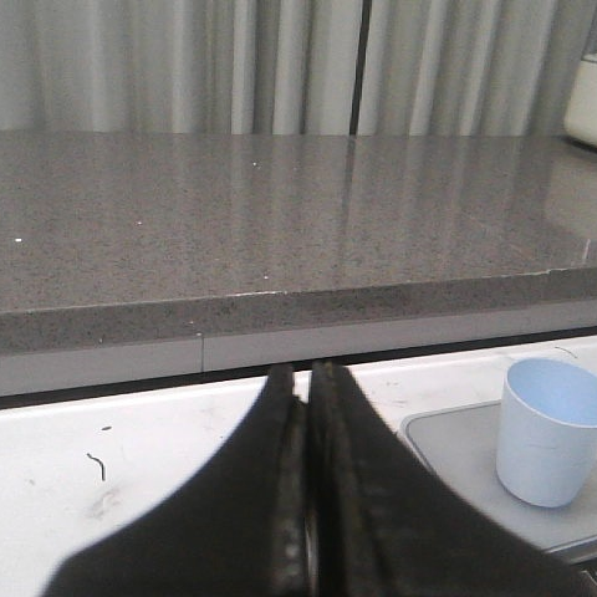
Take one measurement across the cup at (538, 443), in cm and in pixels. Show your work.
Real size ≈ 10.1 cm
Opposite edges: (513, 494), (577, 367)
Size in pixels = √((577 − 513)² + (494 − 367)²) = 142 px
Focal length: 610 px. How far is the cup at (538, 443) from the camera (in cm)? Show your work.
Depth = focal length × real size ÷ size in pixels = 610 × 10.1 ÷ 142 = 43.4 cm
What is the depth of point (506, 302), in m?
0.66
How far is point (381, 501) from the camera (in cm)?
7.3
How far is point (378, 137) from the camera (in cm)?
121.2
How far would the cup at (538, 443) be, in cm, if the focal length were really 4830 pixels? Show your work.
Depth = focal length × real size ÷ size in pixels = 4830 × 10.1 ÷ 142 = 343.5 cm
